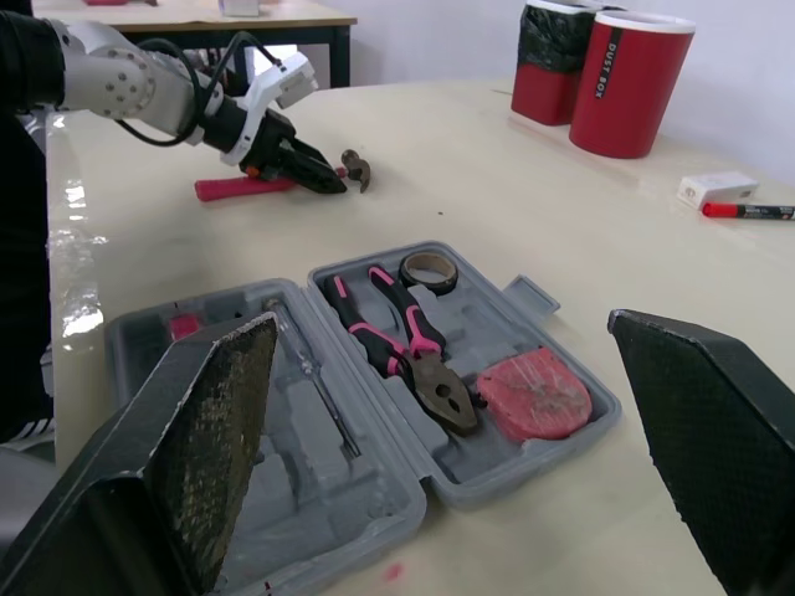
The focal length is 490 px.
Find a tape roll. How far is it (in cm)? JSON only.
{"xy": [429, 270], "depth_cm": 37.0}
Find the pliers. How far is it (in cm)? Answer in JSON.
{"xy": [437, 388], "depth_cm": 27.1}
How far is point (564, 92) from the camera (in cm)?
66.9
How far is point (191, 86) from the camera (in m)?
0.402
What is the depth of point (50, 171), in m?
0.508
